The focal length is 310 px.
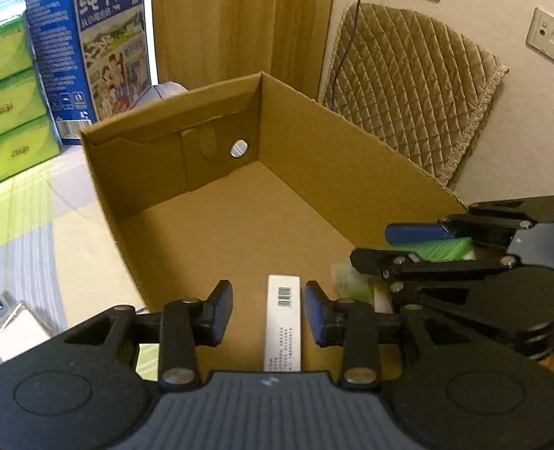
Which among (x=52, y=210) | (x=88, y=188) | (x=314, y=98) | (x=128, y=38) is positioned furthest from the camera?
(x=314, y=98)

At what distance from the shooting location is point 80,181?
1.205ft

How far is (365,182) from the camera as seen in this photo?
278 millimetres

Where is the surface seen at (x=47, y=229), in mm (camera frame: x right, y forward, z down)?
(-284, 309, 9)

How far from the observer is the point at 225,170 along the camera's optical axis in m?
0.39

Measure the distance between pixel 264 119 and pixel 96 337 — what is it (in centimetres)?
32.7

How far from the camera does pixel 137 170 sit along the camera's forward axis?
0.984 ft

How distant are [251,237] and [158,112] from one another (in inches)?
6.34

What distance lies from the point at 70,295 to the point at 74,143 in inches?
11.12

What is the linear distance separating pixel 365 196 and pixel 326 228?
74 millimetres

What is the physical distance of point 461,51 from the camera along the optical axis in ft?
1.50

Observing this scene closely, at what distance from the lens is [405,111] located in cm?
62.3

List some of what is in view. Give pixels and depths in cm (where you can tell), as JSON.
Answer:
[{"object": "cardboard carton", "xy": [359, 168], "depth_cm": 27.6}, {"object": "counter", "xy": [26, 213], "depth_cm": 32.0}, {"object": "white box", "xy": [283, 321]}]

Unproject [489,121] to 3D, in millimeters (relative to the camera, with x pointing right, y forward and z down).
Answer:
(464, 531, -218)

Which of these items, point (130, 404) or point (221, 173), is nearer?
point (130, 404)

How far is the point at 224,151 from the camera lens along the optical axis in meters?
0.36

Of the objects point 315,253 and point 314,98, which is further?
point 314,98

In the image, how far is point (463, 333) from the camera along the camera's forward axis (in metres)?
0.07
